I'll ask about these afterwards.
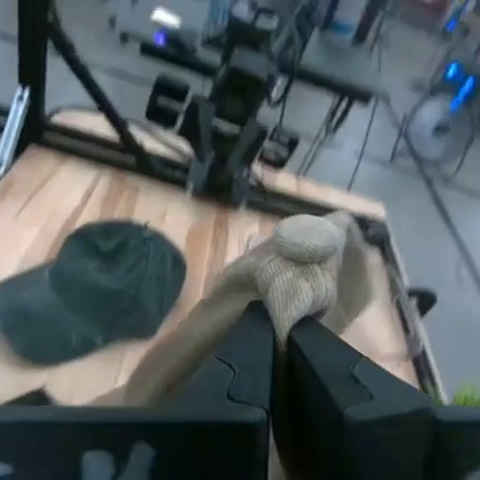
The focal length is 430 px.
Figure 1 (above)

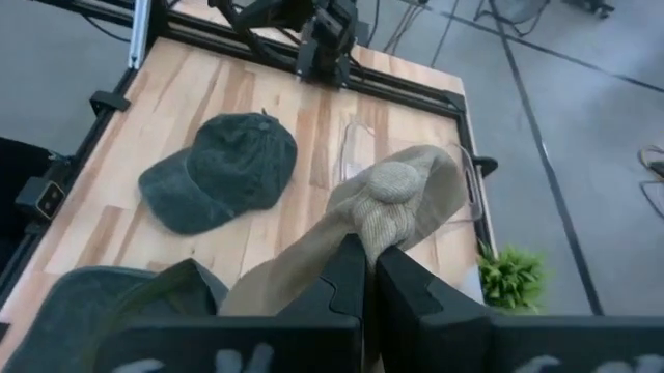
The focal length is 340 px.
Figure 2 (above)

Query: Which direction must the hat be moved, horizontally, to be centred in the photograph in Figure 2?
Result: right
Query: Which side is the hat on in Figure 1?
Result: left
